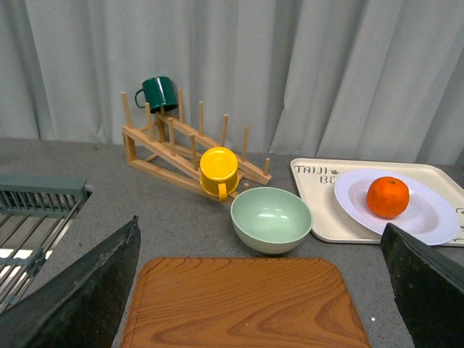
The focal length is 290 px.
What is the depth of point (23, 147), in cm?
73.9
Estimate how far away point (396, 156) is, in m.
0.755
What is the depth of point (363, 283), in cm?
44.0
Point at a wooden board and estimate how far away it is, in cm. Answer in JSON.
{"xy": [246, 305], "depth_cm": 38.9}
